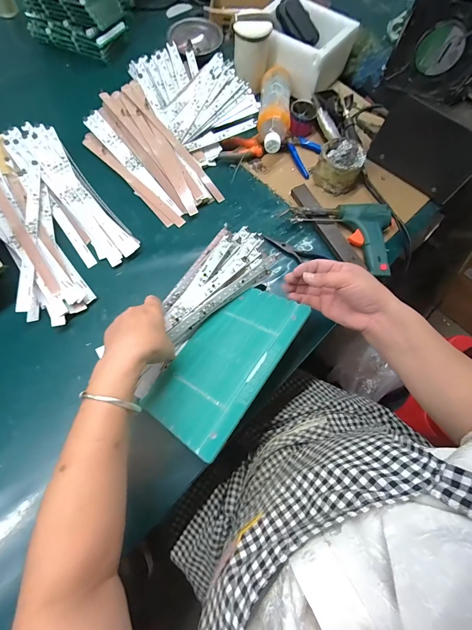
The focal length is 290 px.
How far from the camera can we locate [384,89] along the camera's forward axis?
49.2 centimetres

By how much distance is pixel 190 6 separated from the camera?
76.2 cm

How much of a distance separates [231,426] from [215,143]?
526 mm

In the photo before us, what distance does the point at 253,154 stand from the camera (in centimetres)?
59.1

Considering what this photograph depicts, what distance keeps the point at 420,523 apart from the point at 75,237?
0.585m

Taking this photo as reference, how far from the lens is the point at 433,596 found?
0.155 meters

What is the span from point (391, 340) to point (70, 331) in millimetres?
459

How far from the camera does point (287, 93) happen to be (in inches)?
22.72

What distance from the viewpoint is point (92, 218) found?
0.506 metres

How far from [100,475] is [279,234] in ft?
1.487

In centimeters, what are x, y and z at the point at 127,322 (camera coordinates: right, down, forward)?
(-13.5, 0.9, 36.3)

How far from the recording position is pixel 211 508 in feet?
1.501

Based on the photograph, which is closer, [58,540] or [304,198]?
[58,540]

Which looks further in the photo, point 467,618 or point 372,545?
point 372,545

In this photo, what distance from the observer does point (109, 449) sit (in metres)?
0.284

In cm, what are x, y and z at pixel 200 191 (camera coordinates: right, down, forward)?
(-6.6, -22.8, 54.1)

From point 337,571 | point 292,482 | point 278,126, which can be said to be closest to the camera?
point 337,571

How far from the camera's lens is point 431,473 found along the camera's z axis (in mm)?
215

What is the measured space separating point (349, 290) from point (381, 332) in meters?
0.065

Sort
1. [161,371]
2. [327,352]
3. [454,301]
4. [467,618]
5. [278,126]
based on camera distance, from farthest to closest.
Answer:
[454,301] > [327,352] > [278,126] > [161,371] > [467,618]

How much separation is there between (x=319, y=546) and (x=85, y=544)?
189mm

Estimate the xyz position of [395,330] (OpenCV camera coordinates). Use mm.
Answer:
(196, 20, 360)
